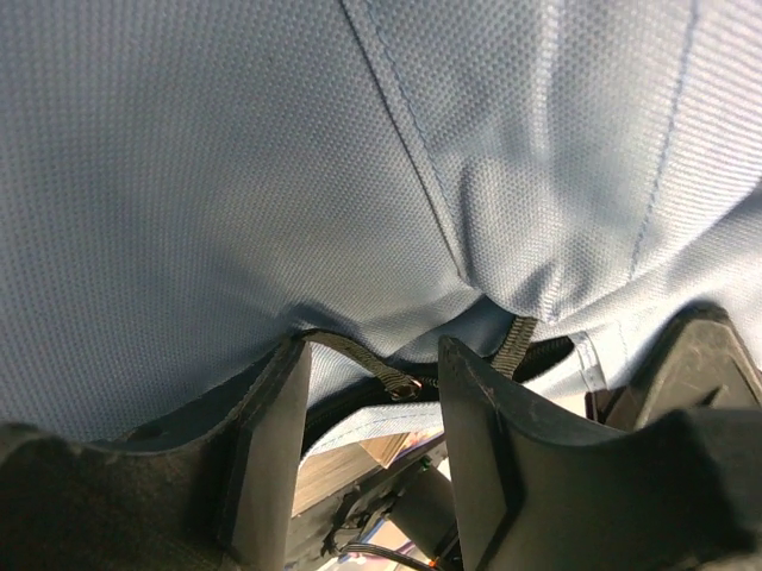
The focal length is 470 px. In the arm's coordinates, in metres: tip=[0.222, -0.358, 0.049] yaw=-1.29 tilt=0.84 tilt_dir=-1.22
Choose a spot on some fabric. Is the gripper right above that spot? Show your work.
Fabric: pixel (299, 156)
Going straight down, the gripper lands at: (369, 343)
Gap right in the picture ≈ -0.012 m
Gap up in the picture ≈ 0.070 m
Picture right, in the arm's axes = (cos(yaw), sin(yaw)) = (cos(-1.29), sin(-1.29)) = (0.277, -0.961)
Picture up, in the arm's axes = (-sin(yaw), cos(yaw)) = (0.961, 0.277)
Move = gap right * picture right + gap up * picture up = -0.012 * (0.277, -0.961) + 0.070 * (0.961, 0.277) = (0.064, 0.031) m
Goal = tip + move = (0.222, -0.358) + (0.064, 0.031) = (0.286, -0.327) m
Length of the move = sqrt(0.064^2 + 0.031^2) = 0.071 m
Lined up (within 0.02 m)? 0.071 >= 0.02, so no
